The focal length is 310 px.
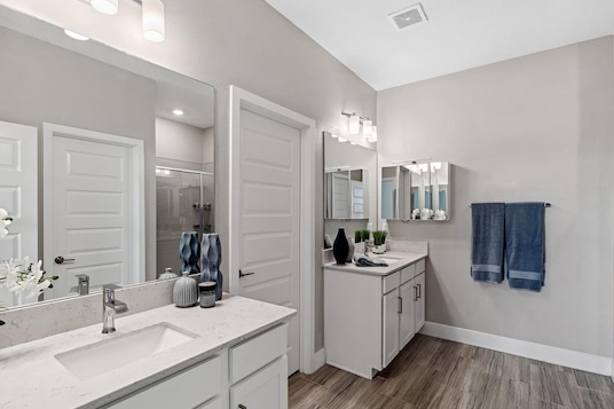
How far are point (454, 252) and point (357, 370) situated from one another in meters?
1.59

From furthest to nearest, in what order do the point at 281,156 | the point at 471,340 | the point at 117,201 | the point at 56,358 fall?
the point at 471,340 → the point at 281,156 → the point at 117,201 → the point at 56,358

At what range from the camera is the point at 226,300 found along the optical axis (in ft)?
5.47

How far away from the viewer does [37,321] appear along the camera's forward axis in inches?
44.2

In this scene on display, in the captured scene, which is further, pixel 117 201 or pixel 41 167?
pixel 117 201

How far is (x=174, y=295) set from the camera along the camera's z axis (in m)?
1.51

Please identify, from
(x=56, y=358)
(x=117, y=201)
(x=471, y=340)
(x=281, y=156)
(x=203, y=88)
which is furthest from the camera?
(x=471, y=340)

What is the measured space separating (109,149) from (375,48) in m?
2.39

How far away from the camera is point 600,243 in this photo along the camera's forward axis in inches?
105

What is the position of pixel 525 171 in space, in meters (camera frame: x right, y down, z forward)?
(2.01, -0.30, 2.97)

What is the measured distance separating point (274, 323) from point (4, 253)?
1.06m

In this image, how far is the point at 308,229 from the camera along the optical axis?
102 inches

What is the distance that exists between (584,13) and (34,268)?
369 centimetres

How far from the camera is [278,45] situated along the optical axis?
2.34 m

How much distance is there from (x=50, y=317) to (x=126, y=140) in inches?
31.8

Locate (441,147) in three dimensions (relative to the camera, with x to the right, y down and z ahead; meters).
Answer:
(1.42, -0.60, 3.38)

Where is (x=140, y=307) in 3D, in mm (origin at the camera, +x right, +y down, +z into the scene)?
(-799, 494, 1441)

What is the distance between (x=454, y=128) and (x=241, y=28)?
93.2 inches

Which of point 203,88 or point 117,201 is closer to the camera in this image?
point 117,201

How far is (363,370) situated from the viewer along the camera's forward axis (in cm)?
248

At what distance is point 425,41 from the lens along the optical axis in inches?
109

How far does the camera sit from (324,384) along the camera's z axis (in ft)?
7.82

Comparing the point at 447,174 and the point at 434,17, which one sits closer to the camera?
the point at 434,17
